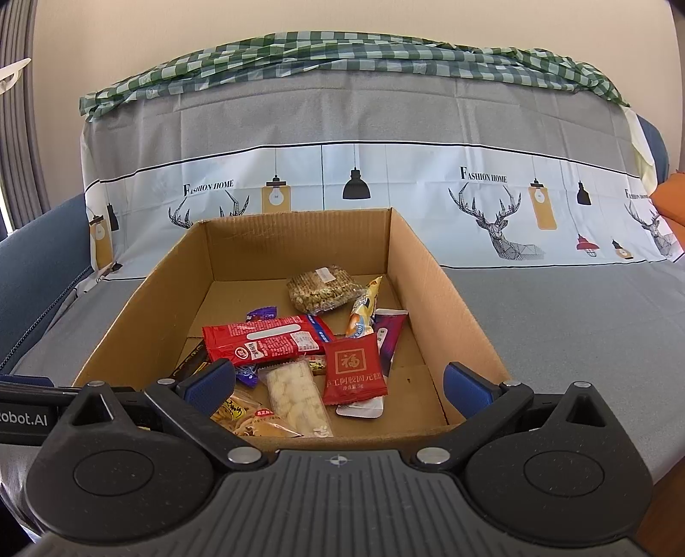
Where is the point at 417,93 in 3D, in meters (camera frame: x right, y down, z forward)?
(0.175, -0.432, 0.606)

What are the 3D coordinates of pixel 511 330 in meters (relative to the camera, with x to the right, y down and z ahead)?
(0.228, 0.058, 0.376)

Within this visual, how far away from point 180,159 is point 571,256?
894 millimetres

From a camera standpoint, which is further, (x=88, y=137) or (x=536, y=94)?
(x=536, y=94)

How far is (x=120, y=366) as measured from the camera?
21.6 cm

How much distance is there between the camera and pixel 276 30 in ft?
2.080

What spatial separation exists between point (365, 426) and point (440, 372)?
82 mm

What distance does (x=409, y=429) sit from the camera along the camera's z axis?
0.244 metres

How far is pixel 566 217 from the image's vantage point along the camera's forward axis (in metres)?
0.632

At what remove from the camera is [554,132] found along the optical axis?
631mm

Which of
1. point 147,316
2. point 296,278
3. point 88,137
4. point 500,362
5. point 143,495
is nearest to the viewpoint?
point 143,495

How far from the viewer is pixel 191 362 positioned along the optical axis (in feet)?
0.960

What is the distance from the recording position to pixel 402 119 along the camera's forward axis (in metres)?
0.617

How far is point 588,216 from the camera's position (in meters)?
0.633

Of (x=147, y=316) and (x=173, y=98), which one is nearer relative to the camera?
(x=147, y=316)

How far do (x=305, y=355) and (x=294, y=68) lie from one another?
0.597 metres

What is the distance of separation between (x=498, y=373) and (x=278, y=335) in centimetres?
22.9

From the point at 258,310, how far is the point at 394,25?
819mm

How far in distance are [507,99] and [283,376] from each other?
0.796 metres

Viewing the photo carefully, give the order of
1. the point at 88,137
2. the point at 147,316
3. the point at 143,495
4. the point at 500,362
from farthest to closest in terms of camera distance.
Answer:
the point at 88,137
the point at 147,316
the point at 500,362
the point at 143,495

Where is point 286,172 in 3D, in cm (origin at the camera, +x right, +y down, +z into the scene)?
(-10.9, -23.8, 63.2)

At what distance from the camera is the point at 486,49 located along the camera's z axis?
23.42 inches

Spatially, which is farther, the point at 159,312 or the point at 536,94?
the point at 536,94
